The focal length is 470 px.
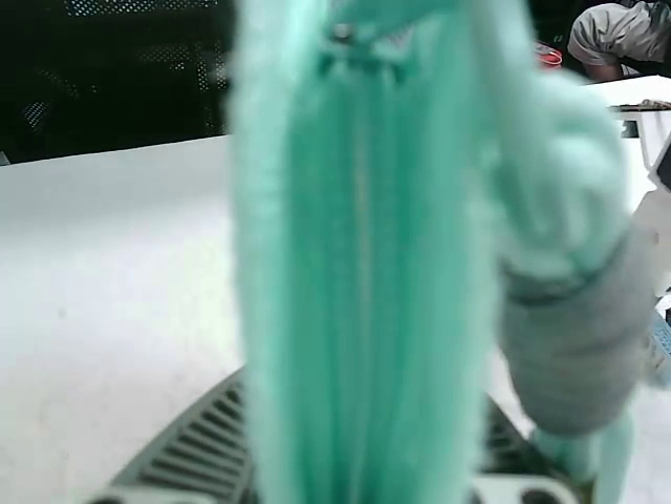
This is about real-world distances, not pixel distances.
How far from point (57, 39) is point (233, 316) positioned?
1.039ft

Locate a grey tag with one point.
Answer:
[577, 348]

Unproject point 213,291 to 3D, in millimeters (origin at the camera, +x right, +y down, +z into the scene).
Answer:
(-79, 26, 304)

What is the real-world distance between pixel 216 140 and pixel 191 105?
7.0 cm

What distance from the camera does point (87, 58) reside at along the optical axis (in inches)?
17.07

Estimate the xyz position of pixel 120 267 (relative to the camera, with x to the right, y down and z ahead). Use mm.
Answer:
(-144, 11, 316)

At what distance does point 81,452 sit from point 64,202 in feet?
0.684

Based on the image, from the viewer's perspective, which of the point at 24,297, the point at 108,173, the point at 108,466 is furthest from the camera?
the point at 108,173

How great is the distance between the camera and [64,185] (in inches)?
14.78

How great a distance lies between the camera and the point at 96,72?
0.445 metres

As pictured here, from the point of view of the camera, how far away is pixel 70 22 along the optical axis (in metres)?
0.408

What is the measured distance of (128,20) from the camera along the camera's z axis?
1.363 feet

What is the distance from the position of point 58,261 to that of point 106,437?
0.463 feet

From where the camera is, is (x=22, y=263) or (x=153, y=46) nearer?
(x=22, y=263)

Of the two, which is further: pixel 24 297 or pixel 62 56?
pixel 62 56

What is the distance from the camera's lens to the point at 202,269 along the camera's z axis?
31.9 cm

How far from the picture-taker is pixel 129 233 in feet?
1.120

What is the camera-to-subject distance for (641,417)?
243 mm
